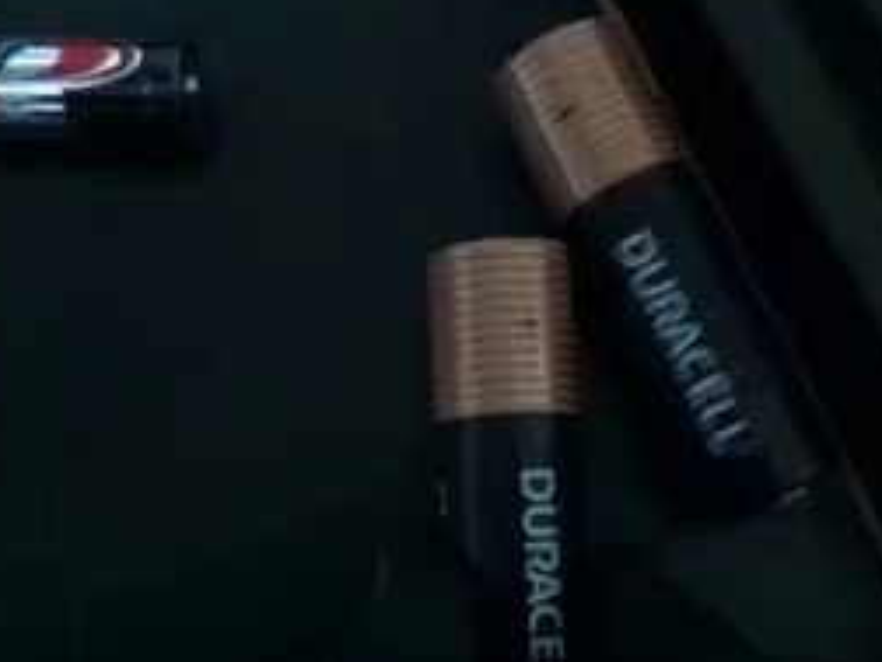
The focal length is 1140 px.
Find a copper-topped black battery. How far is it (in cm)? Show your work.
Pixel: (666, 295)
Edges: (555, 34), (763, 505)
Size in pixels = √((763 − 555)² + (505 − 34)²) = 515 px
Physical size ≈ 4.5 cm
Depth = focal length × physical size ÷ size in pixels = 1140 × 4.5 ÷ 515 = 10.0 cm
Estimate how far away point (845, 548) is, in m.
0.104
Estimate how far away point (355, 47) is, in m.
0.114
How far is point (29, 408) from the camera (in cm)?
11.2
